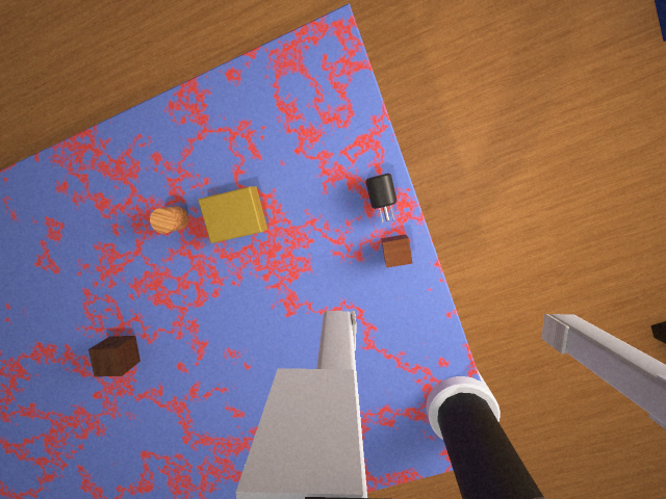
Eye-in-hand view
pixel (588, 218)–the plug at (382, 193) distance: 47.9 in.
the cylinder at (169, 219) depth (from camera): 16.0 in.
pixel (24, 414)-the cube at (396, 251) closer to camera: The cube at (396, 251).
camera-to-plug at (382, 193) distance: 15.0 in.
pixel (562, 121) z-depth: 46.5 in.
the block at (233, 214) camera distance: 16.0 in.
